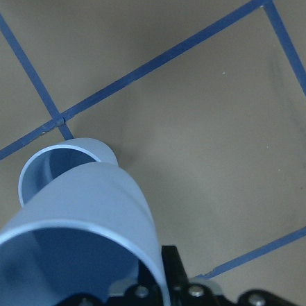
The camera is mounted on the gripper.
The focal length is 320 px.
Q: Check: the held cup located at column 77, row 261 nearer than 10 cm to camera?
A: No.
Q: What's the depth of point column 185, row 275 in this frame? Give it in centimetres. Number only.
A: 12.9
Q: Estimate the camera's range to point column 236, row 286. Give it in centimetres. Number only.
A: 38.1
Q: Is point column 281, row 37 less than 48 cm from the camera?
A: Yes.
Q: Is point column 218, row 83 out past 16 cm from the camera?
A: Yes.
